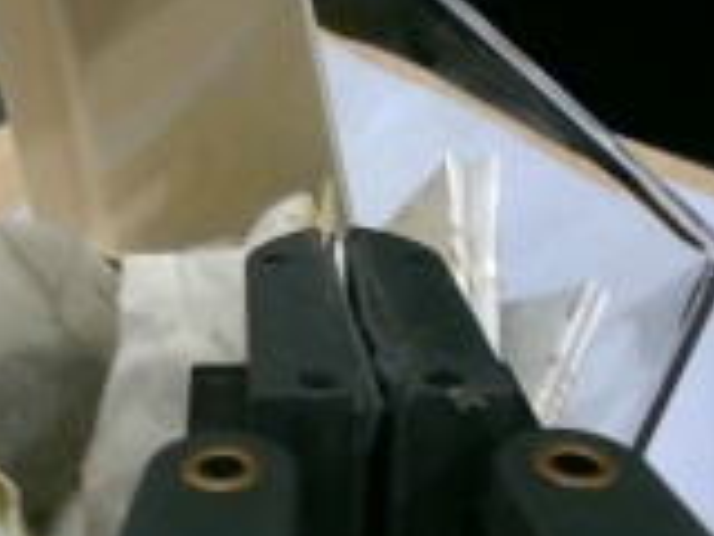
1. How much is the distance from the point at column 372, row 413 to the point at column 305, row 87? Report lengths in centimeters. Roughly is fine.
Around 9 cm
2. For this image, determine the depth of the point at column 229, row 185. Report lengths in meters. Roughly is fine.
Around 0.19 m
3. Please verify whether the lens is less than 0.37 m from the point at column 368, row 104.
Yes
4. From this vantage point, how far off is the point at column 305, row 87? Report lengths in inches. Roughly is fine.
Around 7 in
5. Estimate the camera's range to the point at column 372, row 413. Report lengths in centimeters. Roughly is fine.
Around 8 cm
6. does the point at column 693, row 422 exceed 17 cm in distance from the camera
Yes
